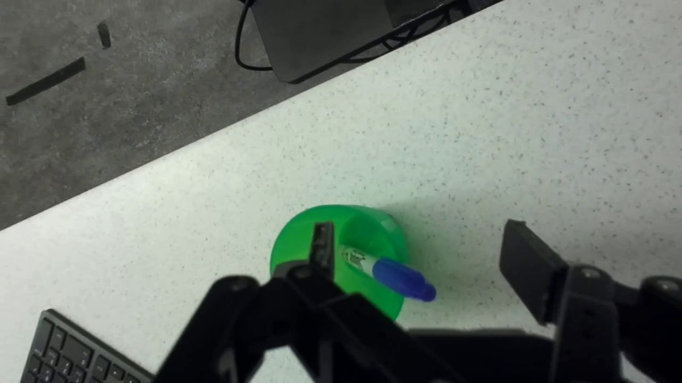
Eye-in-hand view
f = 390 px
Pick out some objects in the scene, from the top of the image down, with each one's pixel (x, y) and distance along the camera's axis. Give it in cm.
black tape strip: [102, 28], 157.3 cm
black tape strip: [79, 65], 163.5 cm
green cup: [371, 231], 22.1 cm
blue marker: [403, 280], 17.4 cm
black keyboard: [61, 351], 40.5 cm

